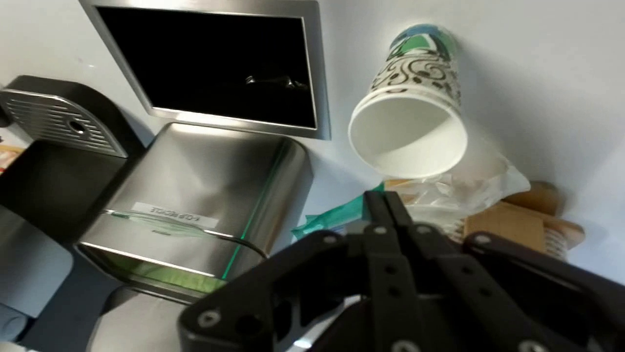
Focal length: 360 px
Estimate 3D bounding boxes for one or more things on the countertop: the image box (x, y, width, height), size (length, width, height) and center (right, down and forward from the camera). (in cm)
- white paper cup: [348, 24, 120, 154], [8.7, 8.3, 12.1], [8.8, -7.3, 30.7] cm

